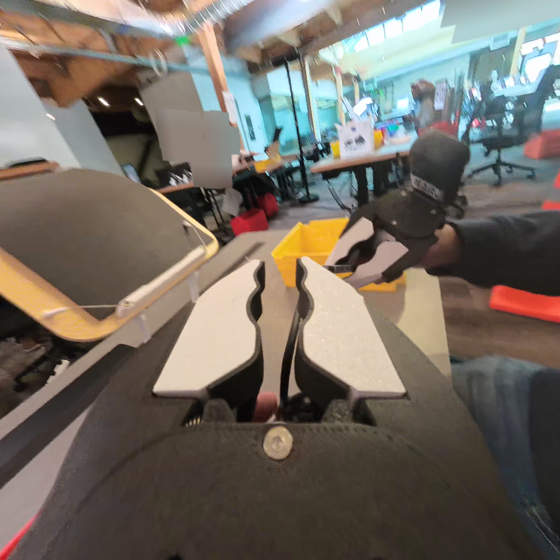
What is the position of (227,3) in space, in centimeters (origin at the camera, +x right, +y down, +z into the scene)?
(-69.4, -362.5, 307.9)

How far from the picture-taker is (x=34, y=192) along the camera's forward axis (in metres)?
0.43

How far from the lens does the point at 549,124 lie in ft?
11.00

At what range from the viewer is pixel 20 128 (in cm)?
326.1

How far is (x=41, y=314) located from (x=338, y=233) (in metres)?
0.65

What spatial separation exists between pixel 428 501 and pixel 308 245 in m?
0.72

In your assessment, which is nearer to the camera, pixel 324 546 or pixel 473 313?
pixel 324 546

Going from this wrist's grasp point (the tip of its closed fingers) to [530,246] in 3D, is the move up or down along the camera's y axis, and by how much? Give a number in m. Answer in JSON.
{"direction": "up", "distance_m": 0.029}

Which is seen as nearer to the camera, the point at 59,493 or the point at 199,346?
the point at 59,493

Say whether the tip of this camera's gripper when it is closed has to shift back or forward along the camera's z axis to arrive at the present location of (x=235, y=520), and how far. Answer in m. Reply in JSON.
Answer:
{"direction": "back", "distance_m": 0.103}

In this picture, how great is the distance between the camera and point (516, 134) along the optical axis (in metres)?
2.50

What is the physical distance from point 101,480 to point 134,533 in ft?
0.05

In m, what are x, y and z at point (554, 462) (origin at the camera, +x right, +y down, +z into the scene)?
(0.280, 0.187, 0.240)

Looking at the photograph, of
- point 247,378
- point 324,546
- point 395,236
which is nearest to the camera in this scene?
point 324,546

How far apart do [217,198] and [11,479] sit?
199.87 inches

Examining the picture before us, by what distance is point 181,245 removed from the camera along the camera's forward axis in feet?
1.62

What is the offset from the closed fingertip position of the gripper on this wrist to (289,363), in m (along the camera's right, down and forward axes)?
(0.009, 0.090, 0.083)

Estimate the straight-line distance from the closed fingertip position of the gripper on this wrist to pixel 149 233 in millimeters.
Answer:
430

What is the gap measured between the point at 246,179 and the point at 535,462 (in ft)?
12.14

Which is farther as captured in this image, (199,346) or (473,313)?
(473,313)

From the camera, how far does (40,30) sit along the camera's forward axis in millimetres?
2984

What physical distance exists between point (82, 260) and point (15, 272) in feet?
0.24

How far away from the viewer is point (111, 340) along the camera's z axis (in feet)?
2.00

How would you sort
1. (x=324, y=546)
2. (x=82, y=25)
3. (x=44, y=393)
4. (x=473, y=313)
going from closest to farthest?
(x=324, y=546), (x=44, y=393), (x=473, y=313), (x=82, y=25)

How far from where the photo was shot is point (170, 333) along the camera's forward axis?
0.08 metres

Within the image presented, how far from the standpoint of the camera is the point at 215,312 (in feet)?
0.29

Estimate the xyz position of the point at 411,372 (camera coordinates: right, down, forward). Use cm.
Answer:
(3.7, 2.6, 6.7)
